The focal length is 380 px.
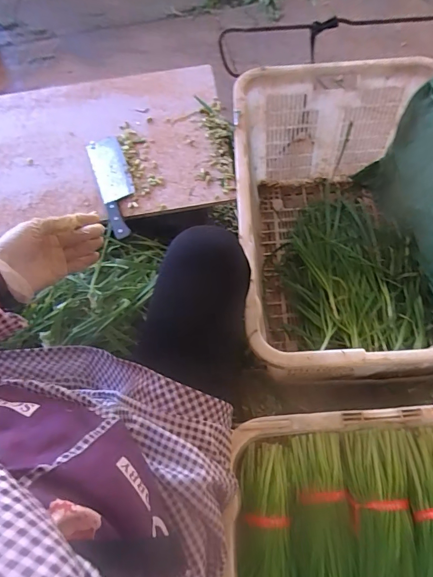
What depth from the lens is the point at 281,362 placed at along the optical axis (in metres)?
0.572

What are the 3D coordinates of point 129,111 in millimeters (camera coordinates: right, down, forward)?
(-190, -401, 884)

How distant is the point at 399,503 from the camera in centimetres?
49.8

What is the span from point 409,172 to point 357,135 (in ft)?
0.647

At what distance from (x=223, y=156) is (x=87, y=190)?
0.287m

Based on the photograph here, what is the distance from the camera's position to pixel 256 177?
1.134m

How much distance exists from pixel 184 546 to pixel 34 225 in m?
0.398

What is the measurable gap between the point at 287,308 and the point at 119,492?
704 mm

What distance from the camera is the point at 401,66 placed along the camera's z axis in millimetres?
836

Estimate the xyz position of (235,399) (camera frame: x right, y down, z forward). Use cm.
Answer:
(5.3, 27.0, 91.0)

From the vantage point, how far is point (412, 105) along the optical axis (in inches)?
34.02

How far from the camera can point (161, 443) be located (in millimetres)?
432

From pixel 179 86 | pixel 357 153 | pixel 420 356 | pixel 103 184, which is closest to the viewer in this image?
pixel 420 356

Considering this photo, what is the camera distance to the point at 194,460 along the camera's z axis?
42.1 centimetres

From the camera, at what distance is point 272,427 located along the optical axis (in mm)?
520

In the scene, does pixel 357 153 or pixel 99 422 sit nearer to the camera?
pixel 99 422

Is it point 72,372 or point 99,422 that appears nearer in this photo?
point 99,422

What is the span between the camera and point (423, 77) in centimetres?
85.0

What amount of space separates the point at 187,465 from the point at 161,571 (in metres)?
0.099

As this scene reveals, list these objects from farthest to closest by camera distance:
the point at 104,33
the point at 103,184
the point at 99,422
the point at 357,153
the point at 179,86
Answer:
the point at 104,33 > the point at 357,153 > the point at 179,86 > the point at 103,184 > the point at 99,422

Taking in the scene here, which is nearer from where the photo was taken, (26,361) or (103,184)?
(26,361)

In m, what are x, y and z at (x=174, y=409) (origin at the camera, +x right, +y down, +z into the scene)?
(-0.046, 0.143, 0.444)

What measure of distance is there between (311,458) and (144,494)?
271 mm
